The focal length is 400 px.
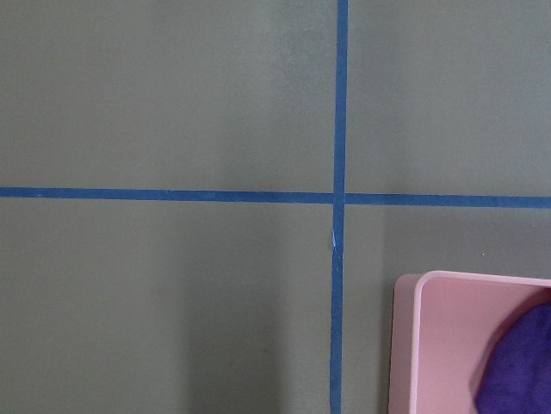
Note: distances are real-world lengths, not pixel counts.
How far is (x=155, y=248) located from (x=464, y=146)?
30.1 centimetres

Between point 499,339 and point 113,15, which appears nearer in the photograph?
point 499,339

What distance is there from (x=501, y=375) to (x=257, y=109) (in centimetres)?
31.0

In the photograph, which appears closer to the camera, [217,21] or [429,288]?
[429,288]

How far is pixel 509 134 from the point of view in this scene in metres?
0.360

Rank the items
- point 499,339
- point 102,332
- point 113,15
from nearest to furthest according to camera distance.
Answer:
1. point 499,339
2. point 102,332
3. point 113,15

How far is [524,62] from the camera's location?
14.34 inches

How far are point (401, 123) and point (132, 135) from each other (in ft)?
0.842

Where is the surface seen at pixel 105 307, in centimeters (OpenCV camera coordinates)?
(-16.1, 9.6, 37.4)

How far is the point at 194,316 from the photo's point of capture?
1.206ft

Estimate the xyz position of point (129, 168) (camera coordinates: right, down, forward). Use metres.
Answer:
(-0.142, -0.036, 0.385)

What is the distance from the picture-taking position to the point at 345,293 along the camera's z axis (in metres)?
0.359

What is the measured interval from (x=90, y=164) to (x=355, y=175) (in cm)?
25.5

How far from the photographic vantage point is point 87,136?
15.37 inches

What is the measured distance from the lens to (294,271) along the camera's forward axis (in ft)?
1.195

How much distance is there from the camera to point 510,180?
0.357m

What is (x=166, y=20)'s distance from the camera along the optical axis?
15.52 inches

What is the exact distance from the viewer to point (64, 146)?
0.391m

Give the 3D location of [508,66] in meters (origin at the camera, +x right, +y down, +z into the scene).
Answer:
(0.213, -0.128, 0.365)

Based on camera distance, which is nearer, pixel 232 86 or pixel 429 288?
pixel 429 288

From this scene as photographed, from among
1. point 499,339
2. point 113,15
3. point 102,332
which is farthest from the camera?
point 113,15

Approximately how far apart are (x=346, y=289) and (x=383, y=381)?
3.37 inches

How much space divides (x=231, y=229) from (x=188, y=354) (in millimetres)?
120
